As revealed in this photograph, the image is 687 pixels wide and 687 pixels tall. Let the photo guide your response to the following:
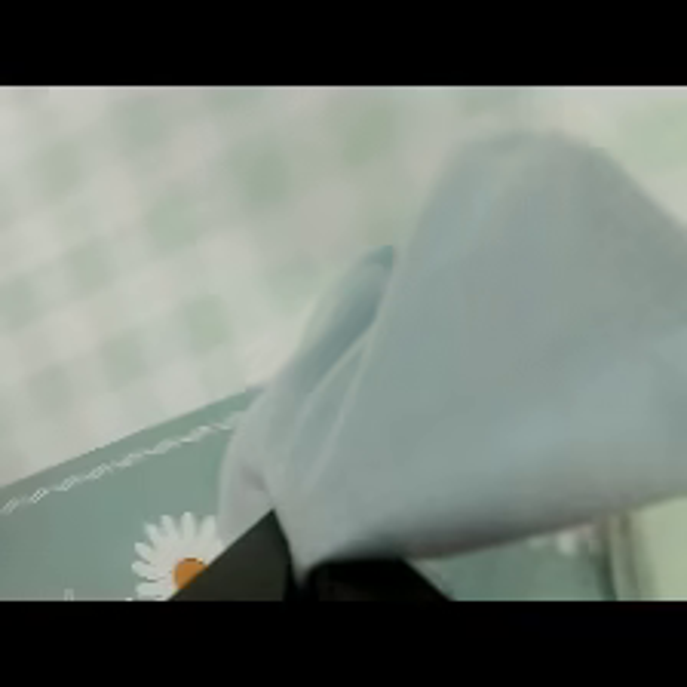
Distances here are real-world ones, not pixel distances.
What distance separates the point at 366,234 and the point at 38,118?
0.282 metres

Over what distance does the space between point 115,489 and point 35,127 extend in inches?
11.87

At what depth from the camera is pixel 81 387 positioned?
23.66 inches

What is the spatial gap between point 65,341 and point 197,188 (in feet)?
0.579

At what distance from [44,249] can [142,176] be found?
10.9cm

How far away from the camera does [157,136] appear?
53.9cm

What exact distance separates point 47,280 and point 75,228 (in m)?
0.051

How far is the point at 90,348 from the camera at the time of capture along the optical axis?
59.2 centimetres

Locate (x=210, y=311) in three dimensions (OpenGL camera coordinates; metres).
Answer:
(-0.070, 0.056, -0.554)

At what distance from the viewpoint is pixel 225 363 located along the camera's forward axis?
55.7cm

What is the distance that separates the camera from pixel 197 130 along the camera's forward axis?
52.9cm

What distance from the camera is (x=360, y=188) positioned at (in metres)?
0.497

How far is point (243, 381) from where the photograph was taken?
554 millimetres

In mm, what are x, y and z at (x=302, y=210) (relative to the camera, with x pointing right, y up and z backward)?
(3, 126, -515)

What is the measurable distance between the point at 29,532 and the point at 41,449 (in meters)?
0.077

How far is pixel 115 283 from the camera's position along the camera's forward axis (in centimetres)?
57.4

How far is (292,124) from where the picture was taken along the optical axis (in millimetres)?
505

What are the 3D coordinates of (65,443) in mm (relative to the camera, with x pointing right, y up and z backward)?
(-203, -54, -613)
